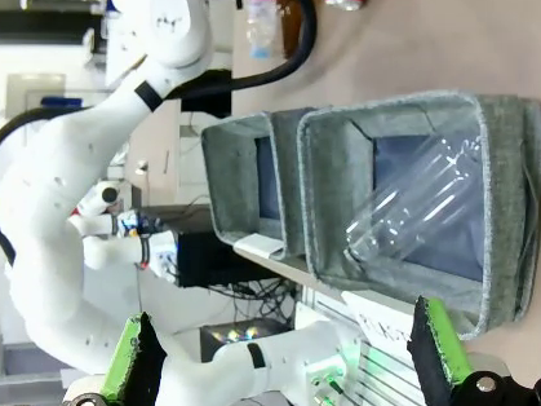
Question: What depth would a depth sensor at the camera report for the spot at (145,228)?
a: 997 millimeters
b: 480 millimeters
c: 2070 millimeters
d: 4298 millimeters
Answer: c

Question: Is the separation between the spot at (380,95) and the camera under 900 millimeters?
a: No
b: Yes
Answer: b

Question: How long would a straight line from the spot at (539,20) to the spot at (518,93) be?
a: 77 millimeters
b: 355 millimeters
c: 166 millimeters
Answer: a

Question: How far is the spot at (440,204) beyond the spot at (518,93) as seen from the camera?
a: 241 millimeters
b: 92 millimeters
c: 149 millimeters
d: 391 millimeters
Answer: b

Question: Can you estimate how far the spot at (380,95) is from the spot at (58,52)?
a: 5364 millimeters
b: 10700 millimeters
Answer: a

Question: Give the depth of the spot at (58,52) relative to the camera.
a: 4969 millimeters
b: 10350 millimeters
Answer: a

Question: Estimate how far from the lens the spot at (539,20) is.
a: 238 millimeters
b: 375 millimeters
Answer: b

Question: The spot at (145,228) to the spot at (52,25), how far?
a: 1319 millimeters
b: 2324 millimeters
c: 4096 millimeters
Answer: c

